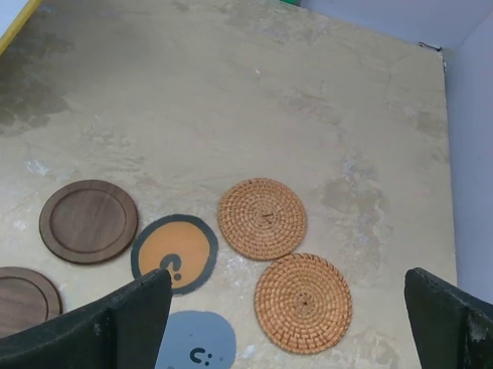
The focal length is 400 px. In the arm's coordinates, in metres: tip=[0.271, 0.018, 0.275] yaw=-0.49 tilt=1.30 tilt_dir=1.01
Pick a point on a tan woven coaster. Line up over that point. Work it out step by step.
Tan woven coaster: pixel (302, 295)
Going straight down, the gripper lands at: (220, 351)
Offset right in the image ≈ 0.082 m
Offset up in the image ≈ 0.061 m
Image right, in the arm's axes = (cos(yaw), sin(yaw)) = (cos(-0.49), sin(-0.49)) = (0.882, -0.471)
Image up, in the arm's axes = (-sin(yaw), cos(yaw)) = (0.471, 0.882)
Move = offset right * image right + offset up * image up = 0.082 * (0.882, -0.471) + 0.061 * (0.471, 0.882) = (0.101, 0.015) m
Target = tip + move = (0.271, 0.018) + (0.101, 0.015) = (0.372, 0.033) m
Length of the move = sqrt(0.101^2 + 0.015^2) = 0.102 m
Lined up to begin with (within 0.02 m)? 0.102 >= 0.02, so no
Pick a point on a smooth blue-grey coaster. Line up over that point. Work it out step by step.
Smooth blue-grey coaster: pixel (195, 360)
Going straight down, the gripper lands at: (220, 351)
Offset right in the image ≈ -0.023 m
Offset up in the image ≈ -0.009 m
Image right, in the arm's axes = (cos(yaw), sin(yaw)) = (cos(-0.49), sin(-0.49)) = (0.882, -0.471)
Image up, in the arm's axes = (-sin(yaw), cos(yaw)) = (0.471, 0.882)
Move = offset right * image right + offset up * image up = -0.023 * (0.882, -0.471) + (-0.009) * (0.471, 0.882) = (-0.025, 0.003) m
Target = tip + move = (0.271, 0.018) + (-0.025, 0.003) = (0.246, 0.021) m
Length of the move = sqrt((-0.025)^2 + 0.003^2) = 0.025 m
Lined up to begin with (within 0.02 m)? 0.025 >= 0.02, so no
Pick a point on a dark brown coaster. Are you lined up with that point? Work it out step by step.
Dark brown coaster: pixel (90, 218)
Going straight down, the gripper lands at: (220, 351)
Offset right in the image ≈ -0.139 m
Offset up in the image ≈ 0.122 m
Image right, in the arm's axes = (cos(yaw), sin(yaw)) = (cos(-0.49), sin(-0.49)) = (0.882, -0.471)
Image up, in the arm's axes = (-sin(yaw), cos(yaw)) = (0.471, 0.882)
Move = offset right * image right + offset up * image up = -0.139 * (0.882, -0.471) + 0.122 * (0.471, 0.882) = (-0.065, 0.173) m
Target = tip + move = (0.271, 0.018) + (-0.065, 0.173) = (0.206, 0.191) m
Length of the move = sqrt((-0.065)^2 + 0.173^2) = 0.185 m
Lined up (within 0.02 m)? 0.185 >= 0.02, so no
